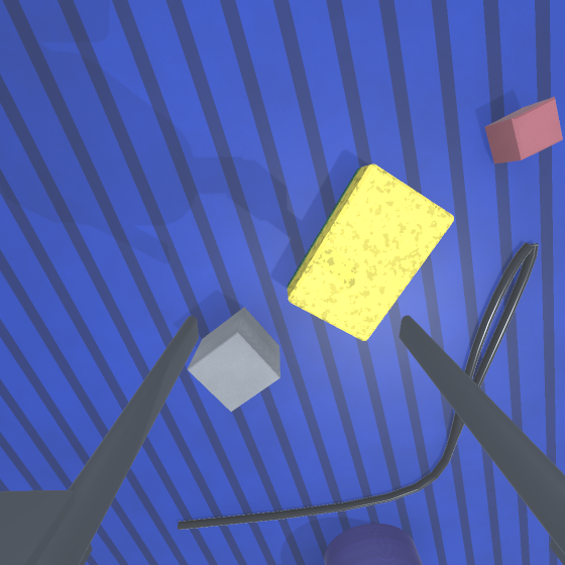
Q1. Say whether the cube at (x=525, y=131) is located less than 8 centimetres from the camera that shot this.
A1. No

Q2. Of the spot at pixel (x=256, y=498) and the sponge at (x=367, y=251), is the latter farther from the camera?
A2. No

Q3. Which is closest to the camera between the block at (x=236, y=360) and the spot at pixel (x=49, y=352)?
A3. The block at (x=236, y=360), it seems.

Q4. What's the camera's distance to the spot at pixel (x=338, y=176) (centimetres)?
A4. 18.3 centimetres.

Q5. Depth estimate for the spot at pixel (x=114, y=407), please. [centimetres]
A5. That's 23.0 centimetres.

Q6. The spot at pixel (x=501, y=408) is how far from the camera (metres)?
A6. Maybe 0.239 metres.

